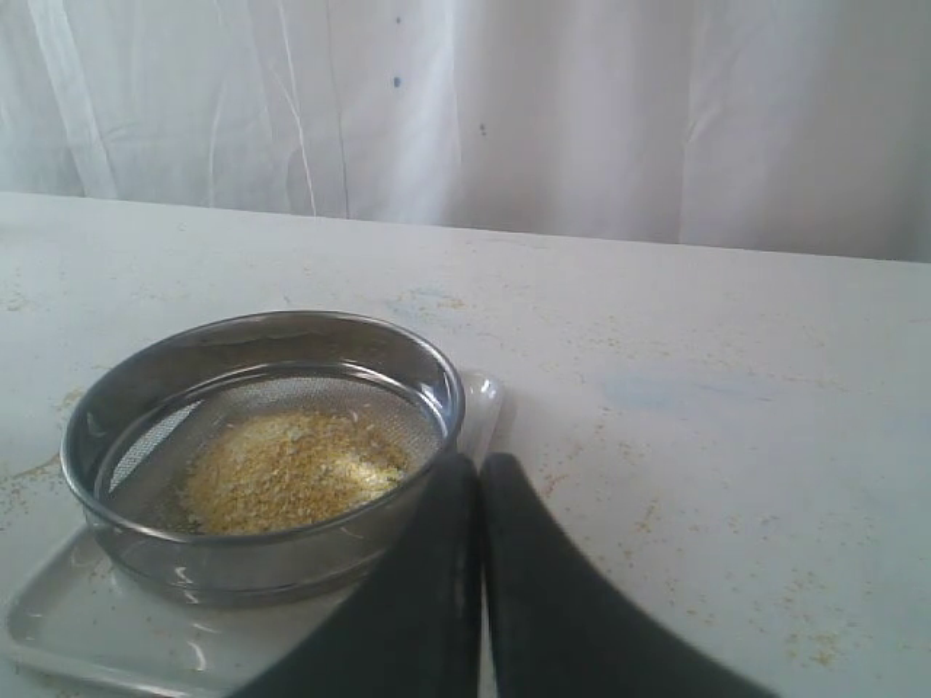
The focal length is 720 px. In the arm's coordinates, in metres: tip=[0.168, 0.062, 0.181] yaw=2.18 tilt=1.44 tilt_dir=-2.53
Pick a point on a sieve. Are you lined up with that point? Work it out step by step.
Sieve: at (137, 432)
Going straight down, the gripper lands: below the image
Gap right in the image ≈ -0.192 m
Gap up in the image ≈ 0.258 m
Image right, in the arm's axes = (cos(yaw), sin(yaw)) = (cos(2.18), sin(2.18)) = (-0.572, 0.820)
Image up, in the arm's axes = (-sin(yaw), cos(yaw)) = (-0.820, -0.572)
Move = gap right · image right + gap up · image up = -0.192 · (-0.572, 0.820) + 0.258 · (-0.820, -0.572) = (-0.102, -0.305) m
Goal = tip + move = (0.168, 0.062) + (-0.102, -0.305) = (0.066, -0.243) m
Length of the move = √((-0.102)² + (-0.305)²) = 0.322 m
Lined up (within 0.02 m)? 0.322 ≥ 0.02, so no
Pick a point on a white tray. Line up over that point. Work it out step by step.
White tray: at (79, 621)
Going straight down, the gripper lands: below the image
Gap right in the image ≈ -0.174 m
Gap up in the image ≈ 0.136 m
Image right, in the arm's axes = (cos(yaw), sin(yaw)) = (cos(2.18), sin(2.18)) = (-0.572, 0.820)
Image up, in the arm's axes = (-sin(yaw), cos(yaw)) = (-0.820, -0.572)
Move = gap right · image right + gap up · image up = -0.174 · (-0.572, 0.820) + 0.136 · (-0.820, -0.572) = (-0.012, -0.220) m
Goal = tip + move = (0.168, 0.062) + (-0.012, -0.220) = (0.156, -0.158) m
Length of the move = √((-0.012)² + (-0.220)²) = 0.220 m
Already lined up (within 0.02 m)? 0.220 ≥ 0.02, so no
